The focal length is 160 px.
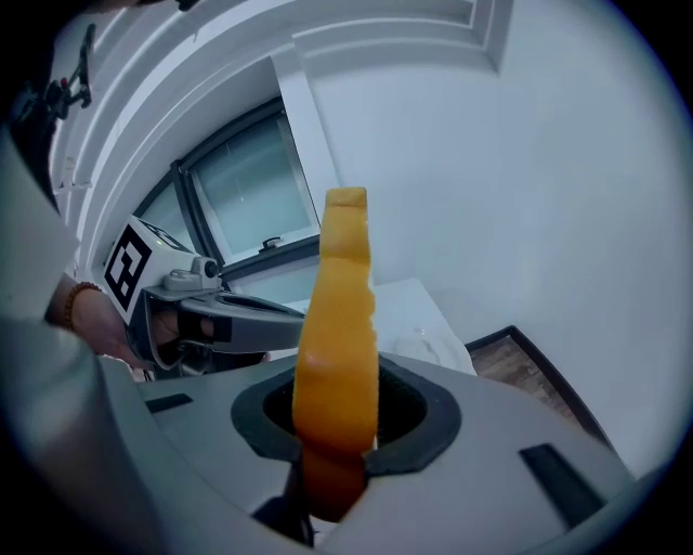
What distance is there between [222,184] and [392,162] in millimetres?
998

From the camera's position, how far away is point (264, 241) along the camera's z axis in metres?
0.948

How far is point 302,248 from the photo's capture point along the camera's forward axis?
2.937ft

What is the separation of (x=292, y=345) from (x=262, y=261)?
0.956 metres

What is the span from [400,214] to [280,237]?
709 mm

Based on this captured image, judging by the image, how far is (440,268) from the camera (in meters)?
0.680

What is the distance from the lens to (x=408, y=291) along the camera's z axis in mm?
515

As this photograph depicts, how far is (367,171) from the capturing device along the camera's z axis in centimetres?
54.1

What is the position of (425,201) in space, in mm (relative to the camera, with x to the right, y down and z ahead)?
(301, -288, 574)

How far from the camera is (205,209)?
0.861 m

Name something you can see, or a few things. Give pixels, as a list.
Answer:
- bread [338,315]

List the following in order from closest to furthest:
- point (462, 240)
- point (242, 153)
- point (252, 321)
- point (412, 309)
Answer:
point (252, 321)
point (412, 309)
point (462, 240)
point (242, 153)

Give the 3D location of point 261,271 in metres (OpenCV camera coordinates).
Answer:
(-0.585, -0.023, 1.033)

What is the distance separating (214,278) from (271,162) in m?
0.903

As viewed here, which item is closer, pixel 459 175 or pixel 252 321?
pixel 252 321

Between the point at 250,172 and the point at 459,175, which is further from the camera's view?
the point at 250,172

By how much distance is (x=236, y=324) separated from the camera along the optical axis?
0.108 m

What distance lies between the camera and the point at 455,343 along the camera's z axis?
281 mm
